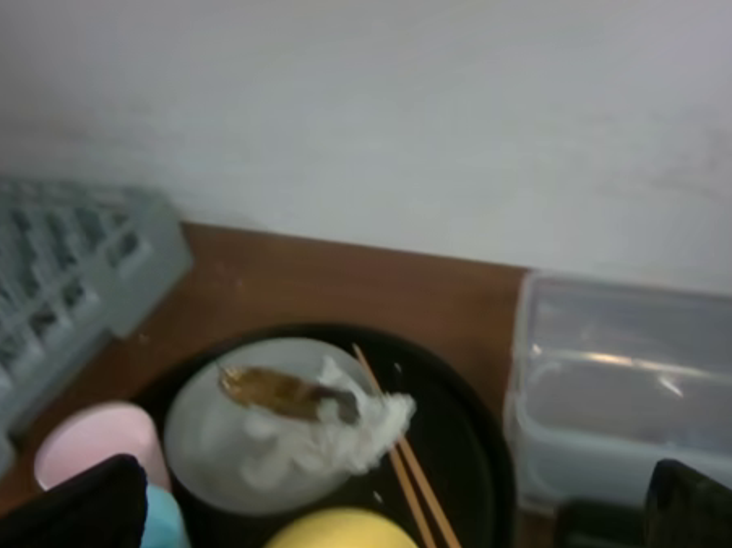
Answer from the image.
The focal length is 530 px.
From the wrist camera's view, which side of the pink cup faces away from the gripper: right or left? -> left
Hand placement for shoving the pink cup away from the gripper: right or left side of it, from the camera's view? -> right
